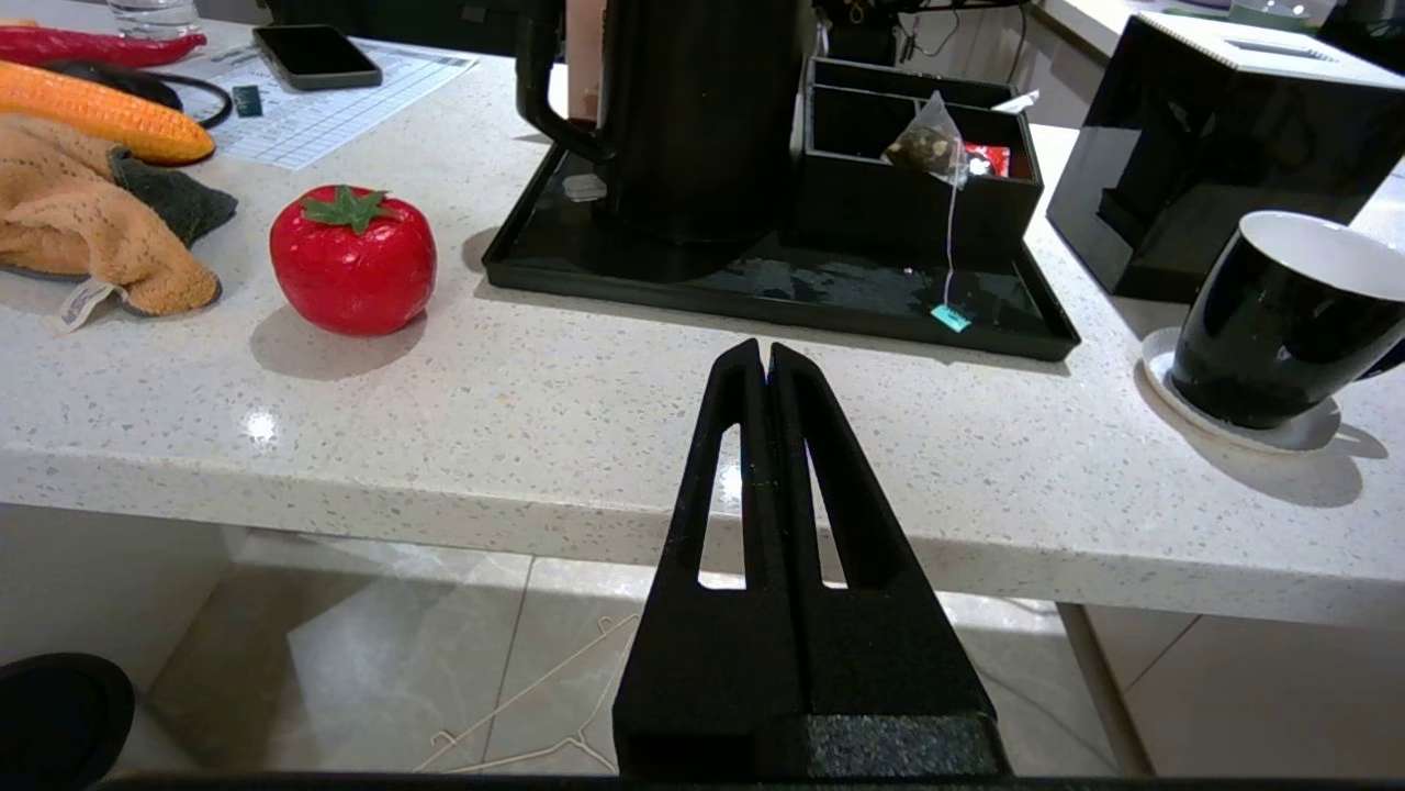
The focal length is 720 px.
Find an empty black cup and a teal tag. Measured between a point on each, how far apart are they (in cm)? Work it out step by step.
Empty black cup: at (1279, 320), depth ≈ 36.0 cm
Teal tag: at (952, 320), depth ≈ 43.3 cm
Gap across the image ≈ 14.4 cm
Depth gap = 43.3 - 36.0 = 7.3 cm
Total distance = √(gap across the image² + depth gap²) = √(14.4² + 7.3²) = 16.1 cm
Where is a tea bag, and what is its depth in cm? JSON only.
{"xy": [924, 148], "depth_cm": 49.0}
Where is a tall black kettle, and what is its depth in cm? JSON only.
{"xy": [703, 121], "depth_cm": 43.2}
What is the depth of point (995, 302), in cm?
46.4
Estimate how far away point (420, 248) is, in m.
0.357
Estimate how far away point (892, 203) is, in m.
0.498
